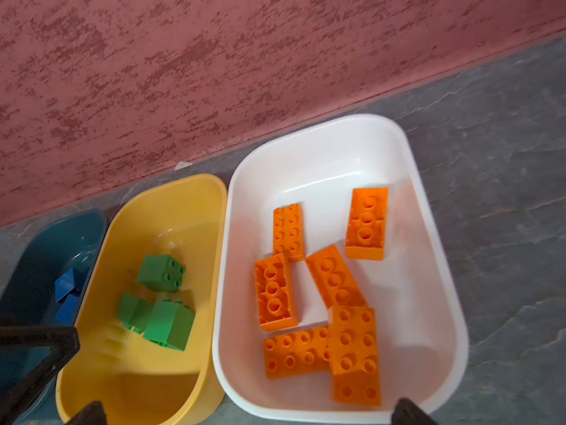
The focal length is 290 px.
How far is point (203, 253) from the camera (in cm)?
36.0
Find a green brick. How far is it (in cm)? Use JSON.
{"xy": [172, 317], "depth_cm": 29.2}
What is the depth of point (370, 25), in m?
0.331
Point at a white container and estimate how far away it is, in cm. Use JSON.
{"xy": [351, 153], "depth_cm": 30.0}
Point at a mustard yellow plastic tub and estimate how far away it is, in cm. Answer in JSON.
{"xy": [158, 389], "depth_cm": 29.6}
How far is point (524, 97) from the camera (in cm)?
28.6
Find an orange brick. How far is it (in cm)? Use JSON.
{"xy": [369, 203], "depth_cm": 27.8}
